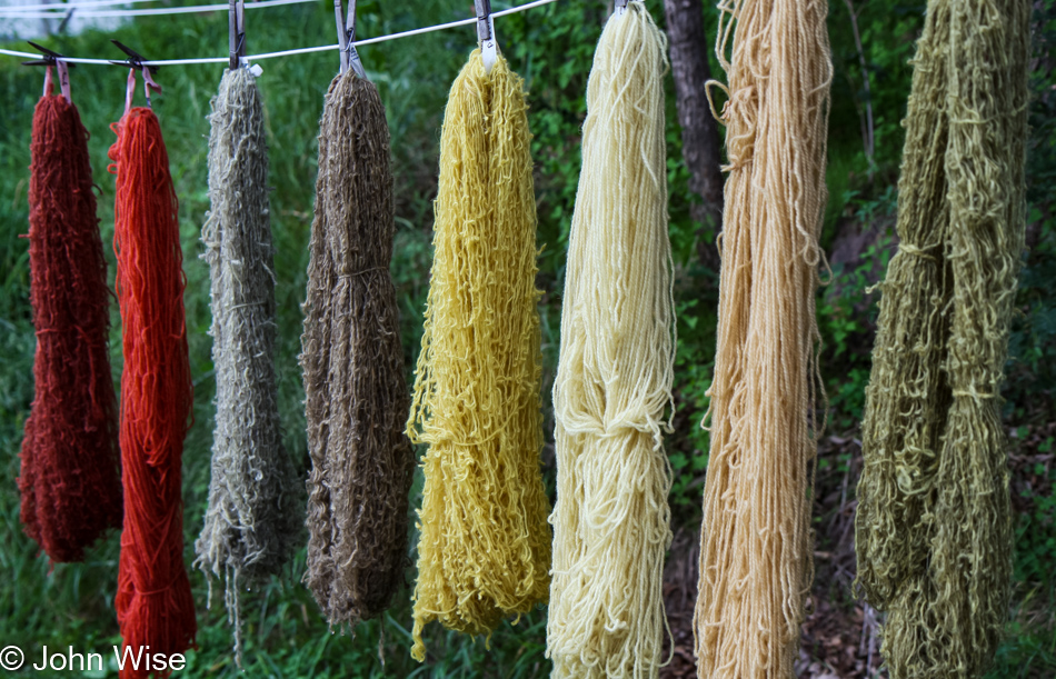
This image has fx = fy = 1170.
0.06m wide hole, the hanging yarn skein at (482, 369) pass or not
no

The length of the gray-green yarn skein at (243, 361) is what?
0.66m end to end.

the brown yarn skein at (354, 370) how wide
Maybe 0.10m.

